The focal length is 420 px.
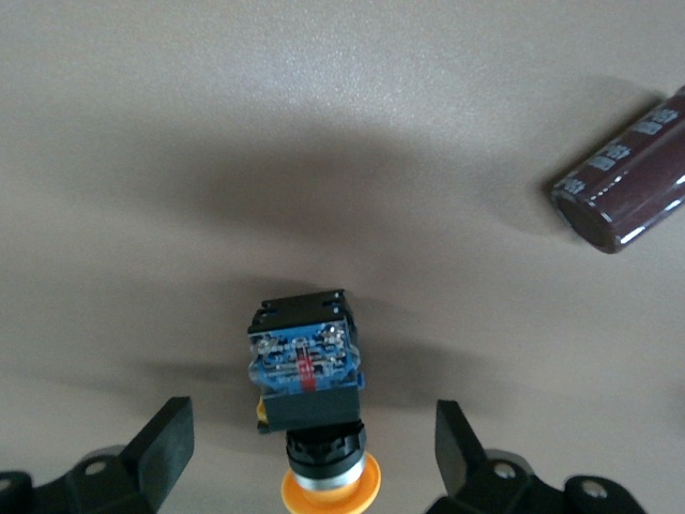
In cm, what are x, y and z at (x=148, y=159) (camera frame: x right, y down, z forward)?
(-6.8, -3.5, 14.3)

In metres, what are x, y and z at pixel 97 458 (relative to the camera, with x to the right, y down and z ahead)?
(-0.067, 0.054, 0.110)

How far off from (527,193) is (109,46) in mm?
150

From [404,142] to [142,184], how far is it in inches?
3.66

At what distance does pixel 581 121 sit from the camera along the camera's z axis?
0.467 feet

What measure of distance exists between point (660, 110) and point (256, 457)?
0.656 feet

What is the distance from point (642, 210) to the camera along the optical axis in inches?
4.93

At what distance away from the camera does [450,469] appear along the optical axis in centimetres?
12.9

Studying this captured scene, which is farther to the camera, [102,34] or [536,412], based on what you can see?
[536,412]

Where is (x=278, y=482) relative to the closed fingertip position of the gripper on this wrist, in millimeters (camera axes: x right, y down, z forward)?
(-19, 42, 23)

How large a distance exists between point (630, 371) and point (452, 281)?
3.52 inches

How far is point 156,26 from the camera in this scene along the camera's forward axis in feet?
0.430

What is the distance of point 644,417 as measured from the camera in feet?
0.590

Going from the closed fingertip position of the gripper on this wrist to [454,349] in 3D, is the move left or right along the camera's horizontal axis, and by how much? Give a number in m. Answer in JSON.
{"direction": "right", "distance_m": 0.055}

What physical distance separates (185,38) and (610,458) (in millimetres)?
242

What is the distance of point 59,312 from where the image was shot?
0.159 meters

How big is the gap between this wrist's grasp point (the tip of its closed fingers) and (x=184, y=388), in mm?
56

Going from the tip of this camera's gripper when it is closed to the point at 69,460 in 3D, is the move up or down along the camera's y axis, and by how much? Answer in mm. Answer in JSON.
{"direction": "down", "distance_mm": 29}

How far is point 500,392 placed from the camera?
174 mm

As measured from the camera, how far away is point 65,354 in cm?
16.5

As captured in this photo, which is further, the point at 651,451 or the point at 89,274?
the point at 651,451

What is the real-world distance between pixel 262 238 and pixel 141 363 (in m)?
0.073

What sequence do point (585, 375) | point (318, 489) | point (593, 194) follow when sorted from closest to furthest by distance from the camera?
point (593, 194)
point (318, 489)
point (585, 375)

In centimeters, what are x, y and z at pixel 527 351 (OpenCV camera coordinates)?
(7.4, 3.8, 16.9)

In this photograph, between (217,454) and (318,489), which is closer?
(318,489)

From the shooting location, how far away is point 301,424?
5.58 inches

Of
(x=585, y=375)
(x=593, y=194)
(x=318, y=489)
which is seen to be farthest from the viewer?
(x=585, y=375)
